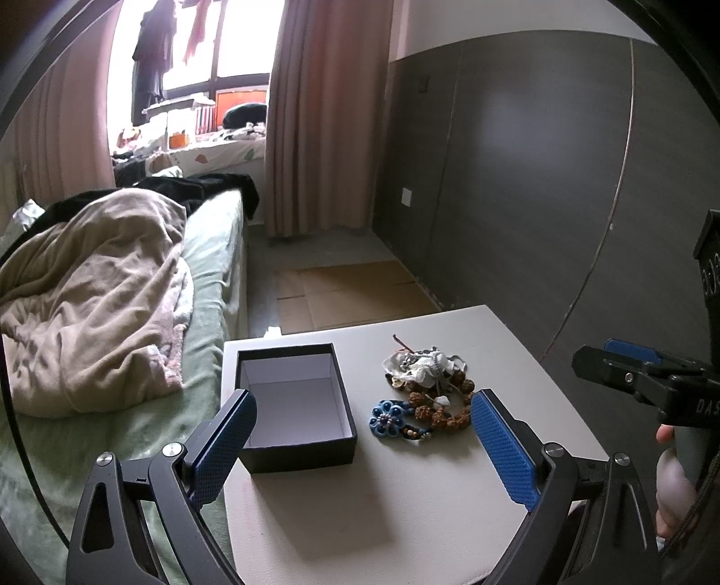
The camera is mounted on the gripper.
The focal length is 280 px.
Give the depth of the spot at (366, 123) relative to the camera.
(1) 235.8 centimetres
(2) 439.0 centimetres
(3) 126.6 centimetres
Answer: (3) 126.6 centimetres
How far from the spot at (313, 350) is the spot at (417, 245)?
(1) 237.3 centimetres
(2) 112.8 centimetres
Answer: (2) 112.8 centimetres
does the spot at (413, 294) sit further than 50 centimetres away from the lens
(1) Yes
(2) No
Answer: (1) Yes
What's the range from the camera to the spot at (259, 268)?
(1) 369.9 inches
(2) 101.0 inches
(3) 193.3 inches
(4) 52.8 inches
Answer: (4) 52.8 inches
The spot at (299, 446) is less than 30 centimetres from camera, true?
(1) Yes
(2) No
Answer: (1) Yes
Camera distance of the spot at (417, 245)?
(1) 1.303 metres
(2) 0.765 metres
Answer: (1) 1.303 metres
